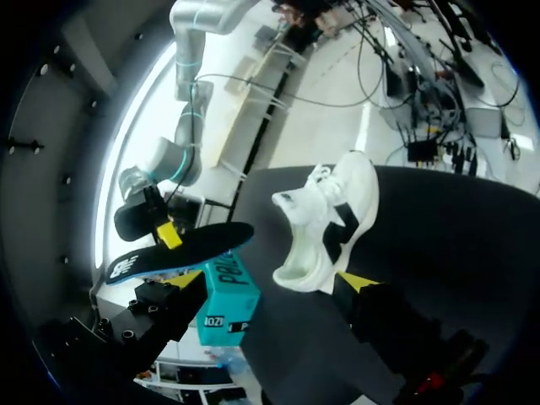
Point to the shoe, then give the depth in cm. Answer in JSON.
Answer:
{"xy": [325, 224], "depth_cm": 27.7}

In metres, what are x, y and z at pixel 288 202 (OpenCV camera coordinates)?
(0.026, -0.006, 0.267)

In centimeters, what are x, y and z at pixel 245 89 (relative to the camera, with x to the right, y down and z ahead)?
(-46.1, -211.6, 269.9)

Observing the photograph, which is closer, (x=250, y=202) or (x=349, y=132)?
(x=250, y=202)

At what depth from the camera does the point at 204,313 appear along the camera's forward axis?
642 mm

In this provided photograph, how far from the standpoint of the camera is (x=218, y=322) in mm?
475

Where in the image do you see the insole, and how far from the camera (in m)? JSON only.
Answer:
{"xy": [181, 253], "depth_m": 0.210}

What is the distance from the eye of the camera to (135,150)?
233.6 centimetres

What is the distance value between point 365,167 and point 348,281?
0.851ft

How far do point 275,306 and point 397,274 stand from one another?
13.71 inches

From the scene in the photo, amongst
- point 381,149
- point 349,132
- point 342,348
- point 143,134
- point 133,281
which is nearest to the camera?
point 342,348

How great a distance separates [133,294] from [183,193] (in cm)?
241.9

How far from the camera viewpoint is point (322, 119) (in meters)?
1.82

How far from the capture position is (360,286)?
3.09 inches

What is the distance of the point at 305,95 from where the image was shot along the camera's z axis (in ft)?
7.70

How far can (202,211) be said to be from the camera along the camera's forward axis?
280.6cm

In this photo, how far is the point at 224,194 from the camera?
3.14 meters

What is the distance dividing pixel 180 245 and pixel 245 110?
3.48 meters

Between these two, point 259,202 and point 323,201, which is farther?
point 259,202
